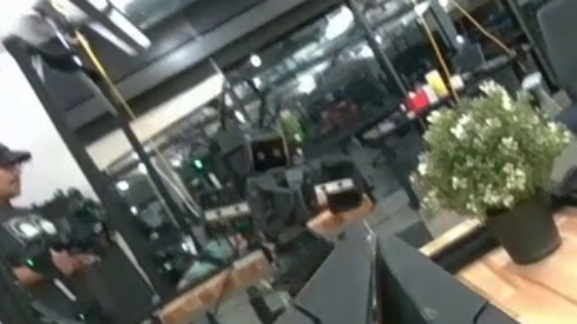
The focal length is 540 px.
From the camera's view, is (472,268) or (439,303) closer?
(439,303)

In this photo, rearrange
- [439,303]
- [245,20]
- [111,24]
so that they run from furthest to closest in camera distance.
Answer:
[245,20] > [111,24] > [439,303]

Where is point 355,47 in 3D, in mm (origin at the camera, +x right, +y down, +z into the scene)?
(584, -986, 4667)

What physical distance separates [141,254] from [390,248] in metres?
2.156

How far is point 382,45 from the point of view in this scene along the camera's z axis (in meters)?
4.614

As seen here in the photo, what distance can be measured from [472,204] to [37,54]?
1.932 m

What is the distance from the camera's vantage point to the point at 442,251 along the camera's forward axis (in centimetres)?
79.4

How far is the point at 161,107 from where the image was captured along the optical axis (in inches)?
189.29

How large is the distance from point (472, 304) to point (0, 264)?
31.12 inches

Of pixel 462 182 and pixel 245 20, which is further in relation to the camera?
pixel 245 20

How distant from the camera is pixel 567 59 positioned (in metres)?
2.957

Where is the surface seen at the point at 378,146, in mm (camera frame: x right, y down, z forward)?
(776, -135, 4601)

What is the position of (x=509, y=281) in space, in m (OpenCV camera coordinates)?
(0.265, 0.143, 0.631)

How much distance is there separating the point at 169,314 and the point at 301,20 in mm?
3430

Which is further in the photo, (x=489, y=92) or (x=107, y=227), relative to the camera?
(x=107, y=227)

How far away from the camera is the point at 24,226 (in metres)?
1.998

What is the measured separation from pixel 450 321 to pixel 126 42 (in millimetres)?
4113

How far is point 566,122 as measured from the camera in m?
2.731

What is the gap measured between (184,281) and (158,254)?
179mm

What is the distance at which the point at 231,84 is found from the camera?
4.772m

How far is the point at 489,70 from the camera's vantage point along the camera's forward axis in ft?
14.463

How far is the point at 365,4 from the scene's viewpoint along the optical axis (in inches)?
181.79

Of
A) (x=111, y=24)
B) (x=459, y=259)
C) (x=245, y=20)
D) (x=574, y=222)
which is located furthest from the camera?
(x=245, y=20)
